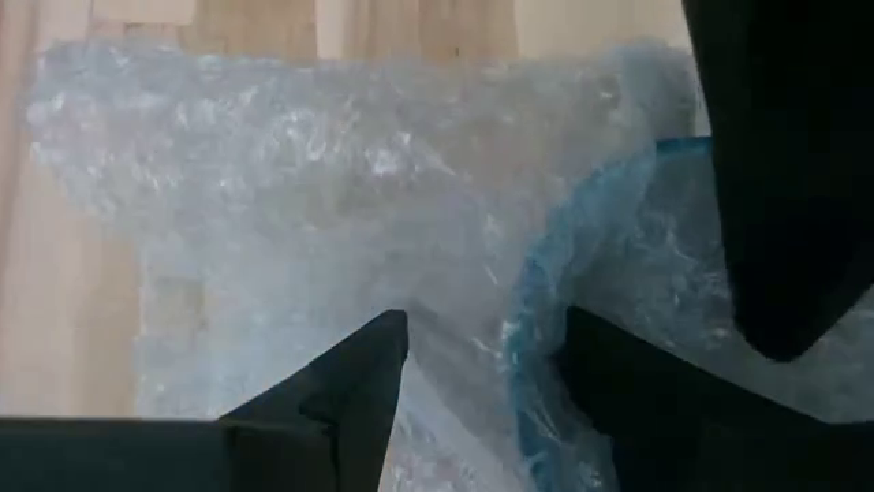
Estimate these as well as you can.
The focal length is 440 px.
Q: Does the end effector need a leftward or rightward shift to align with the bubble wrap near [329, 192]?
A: left
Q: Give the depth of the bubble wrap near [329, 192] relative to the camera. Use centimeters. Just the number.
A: 14.4
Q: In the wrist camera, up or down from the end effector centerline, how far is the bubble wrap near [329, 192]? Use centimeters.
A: up: 2.2
